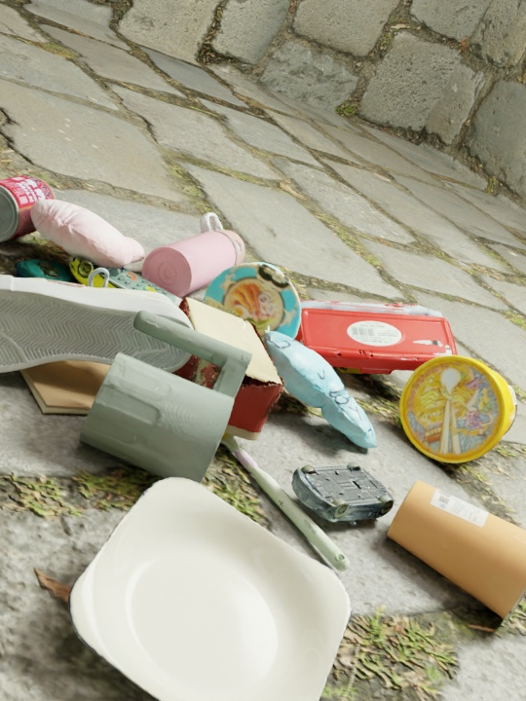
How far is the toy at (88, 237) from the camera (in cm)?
99.9
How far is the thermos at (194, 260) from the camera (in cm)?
112.5
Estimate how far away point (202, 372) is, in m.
0.811
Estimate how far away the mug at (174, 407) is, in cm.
72.9
